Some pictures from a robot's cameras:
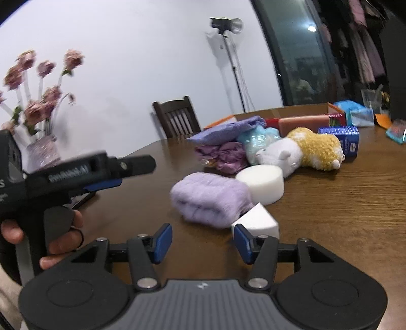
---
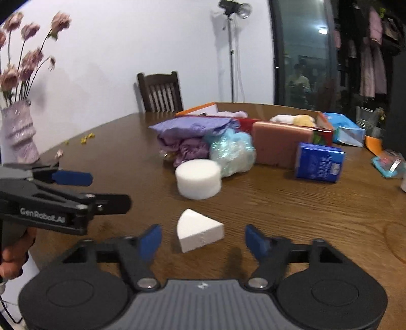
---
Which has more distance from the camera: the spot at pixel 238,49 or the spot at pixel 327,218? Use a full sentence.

Of the spot at pixel 327,218 and the spot at pixel 238,49, the more distant from the viewpoint is the spot at pixel 238,49.

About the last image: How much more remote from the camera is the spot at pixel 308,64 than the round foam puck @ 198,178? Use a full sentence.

The depth offset of the spot at pixel 308,64 relative to the round foam puck @ 198,178 is 1.197 m.

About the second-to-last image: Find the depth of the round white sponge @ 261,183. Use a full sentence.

From the lens, the round white sponge @ 261,183 is about 0.203 m away.

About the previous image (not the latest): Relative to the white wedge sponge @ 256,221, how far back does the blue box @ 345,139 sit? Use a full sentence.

With the white wedge sponge @ 256,221 set to zero depth, the blue box @ 345,139 sits at 0.078 m.

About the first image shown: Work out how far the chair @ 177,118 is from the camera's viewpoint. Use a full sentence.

The chair @ 177,118 appears at a camera distance of 1.198 m.

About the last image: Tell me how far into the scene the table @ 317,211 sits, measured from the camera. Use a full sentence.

Looking through the camera, the table @ 317,211 is about 0.200 m away.

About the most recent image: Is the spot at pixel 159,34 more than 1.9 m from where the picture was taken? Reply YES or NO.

NO.

